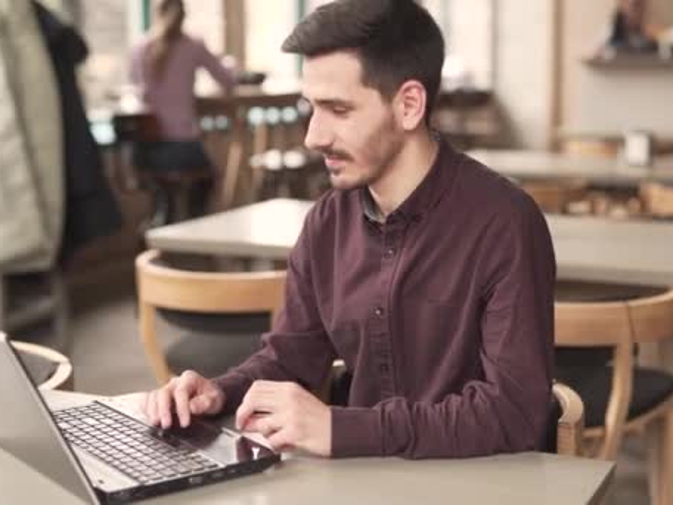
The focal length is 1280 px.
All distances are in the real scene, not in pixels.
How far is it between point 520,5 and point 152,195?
5.86 m

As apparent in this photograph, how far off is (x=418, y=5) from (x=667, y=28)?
980cm

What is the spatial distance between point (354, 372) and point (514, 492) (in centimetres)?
51

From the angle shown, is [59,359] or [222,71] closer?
[59,359]

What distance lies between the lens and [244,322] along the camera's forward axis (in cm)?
296

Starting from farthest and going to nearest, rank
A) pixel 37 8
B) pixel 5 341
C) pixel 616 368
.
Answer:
pixel 37 8
pixel 616 368
pixel 5 341

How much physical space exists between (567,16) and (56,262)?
293 inches

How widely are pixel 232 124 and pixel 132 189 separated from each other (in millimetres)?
1647

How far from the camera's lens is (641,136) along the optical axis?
16.9 feet

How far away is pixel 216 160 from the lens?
842cm

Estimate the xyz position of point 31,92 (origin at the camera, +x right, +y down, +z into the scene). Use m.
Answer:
(-1.10, -0.58, 4.63)

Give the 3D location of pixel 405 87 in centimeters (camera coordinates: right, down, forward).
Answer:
(9, -21, 163)

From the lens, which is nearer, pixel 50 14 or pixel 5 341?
pixel 5 341

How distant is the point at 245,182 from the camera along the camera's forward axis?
8.67m

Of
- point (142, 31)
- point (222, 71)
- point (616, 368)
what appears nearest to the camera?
point (616, 368)

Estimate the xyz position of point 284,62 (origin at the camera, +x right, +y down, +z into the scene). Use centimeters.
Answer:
(-41, -150, 1010)

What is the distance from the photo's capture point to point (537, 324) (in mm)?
1571

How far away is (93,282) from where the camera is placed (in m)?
6.70

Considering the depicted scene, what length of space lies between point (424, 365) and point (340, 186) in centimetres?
28

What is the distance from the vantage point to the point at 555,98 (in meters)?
11.4

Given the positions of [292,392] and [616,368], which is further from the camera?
[616,368]

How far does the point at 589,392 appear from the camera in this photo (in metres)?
2.69

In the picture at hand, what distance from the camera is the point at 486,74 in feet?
38.2
